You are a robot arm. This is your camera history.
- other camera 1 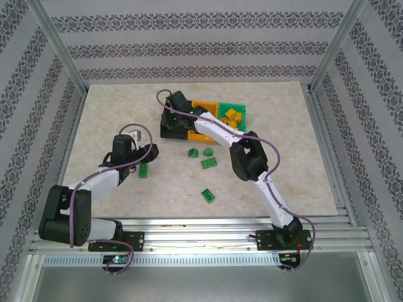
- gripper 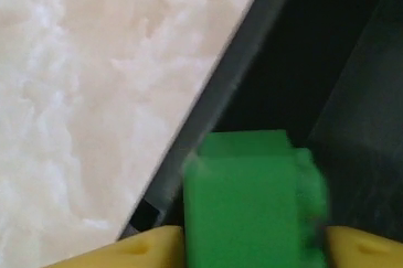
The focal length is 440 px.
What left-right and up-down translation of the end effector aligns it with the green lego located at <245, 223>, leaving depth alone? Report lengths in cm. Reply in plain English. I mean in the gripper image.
In the plane normal to the approach direction, the tool must move to align with the green lego located at <245, 223> by 0.2 cm left and 1.7 cm up.
